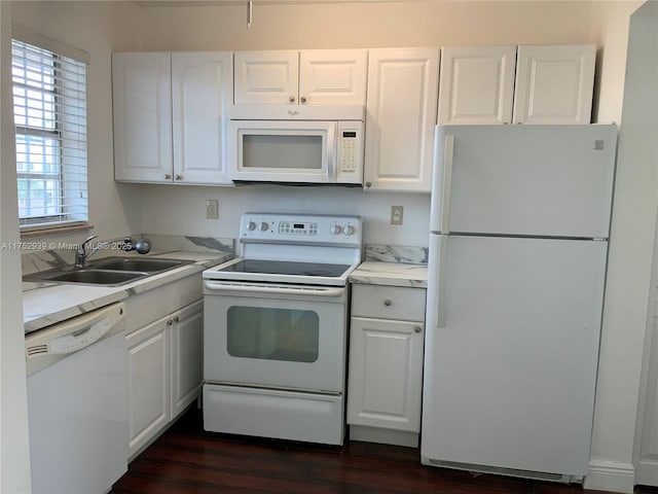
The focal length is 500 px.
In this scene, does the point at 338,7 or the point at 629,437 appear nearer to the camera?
the point at 629,437

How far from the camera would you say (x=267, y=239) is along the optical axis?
9.70 ft

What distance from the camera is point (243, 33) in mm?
2969

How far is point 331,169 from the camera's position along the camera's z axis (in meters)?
2.61

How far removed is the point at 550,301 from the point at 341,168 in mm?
1192

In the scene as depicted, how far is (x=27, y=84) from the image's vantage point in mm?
2242

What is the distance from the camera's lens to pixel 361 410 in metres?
2.55

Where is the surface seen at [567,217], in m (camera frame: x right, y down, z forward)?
(1.00, -0.12, 2.12)

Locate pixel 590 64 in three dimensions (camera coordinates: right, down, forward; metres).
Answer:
(1.27, -0.88, 2.43)

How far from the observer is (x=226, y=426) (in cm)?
257

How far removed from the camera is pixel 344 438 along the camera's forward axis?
104 inches

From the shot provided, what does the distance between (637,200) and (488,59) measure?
98cm

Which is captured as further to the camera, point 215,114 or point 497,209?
point 215,114

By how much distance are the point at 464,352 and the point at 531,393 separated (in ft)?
1.12

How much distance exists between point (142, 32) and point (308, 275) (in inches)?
73.1

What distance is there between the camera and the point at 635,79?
6.79ft

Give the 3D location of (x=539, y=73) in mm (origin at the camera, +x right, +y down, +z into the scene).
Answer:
(1041, -858, 2482)

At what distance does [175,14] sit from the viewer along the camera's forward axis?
3.01 metres

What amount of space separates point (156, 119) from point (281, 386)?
162cm

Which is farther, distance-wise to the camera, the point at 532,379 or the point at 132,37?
the point at 132,37

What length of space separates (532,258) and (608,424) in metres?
0.83
